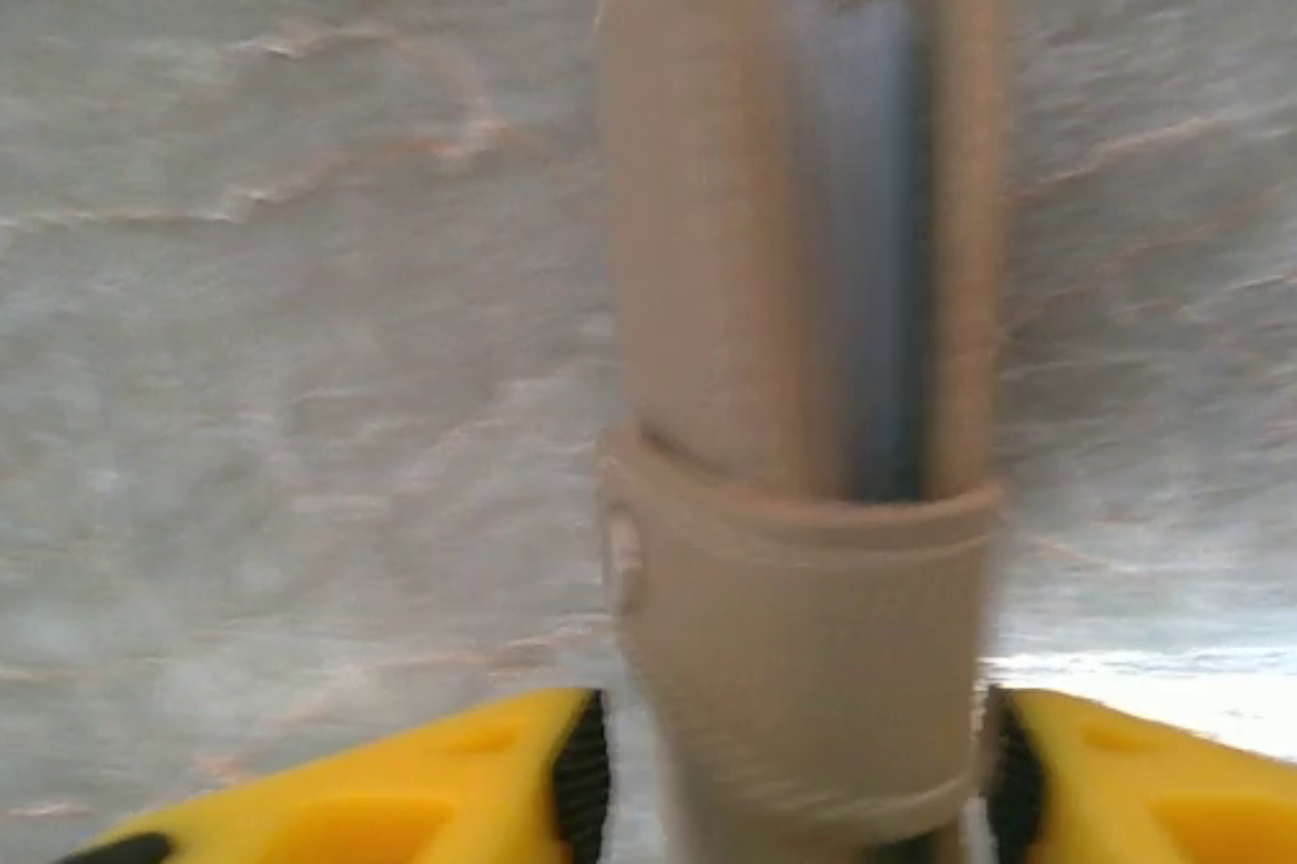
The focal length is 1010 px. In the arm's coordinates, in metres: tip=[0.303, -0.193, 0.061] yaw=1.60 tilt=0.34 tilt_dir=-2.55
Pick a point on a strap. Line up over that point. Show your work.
Strap: at (798, 635)
Going straight down, the gripper lands at: (795, 735)
Error right in the picture ≈ 0.002 m
Error up in the picture ≈ 0.012 m
Picture right, in the arm's axes = (cos(yaw), sin(yaw)) = (cos(1.60), sin(1.60)) = (-0.029, 1.000)
Picture up, in the arm's axes = (-sin(yaw), cos(yaw)) = (-1.000, -0.029)
Move = error right · picture right + error up · picture up = 0.002 · (-0.029, 1.000) + 0.012 · (-1.000, -0.029) = (-0.012, 0.002) m
New position = tip + move = (0.303, -0.193) + (-0.012, 0.002) = (0.291, -0.191) m
Length of the move = √((-0.012)² + 0.002²) = 0.012 m
Lined up already (within 0.02 m)? 0.012 < 0.02, so yes
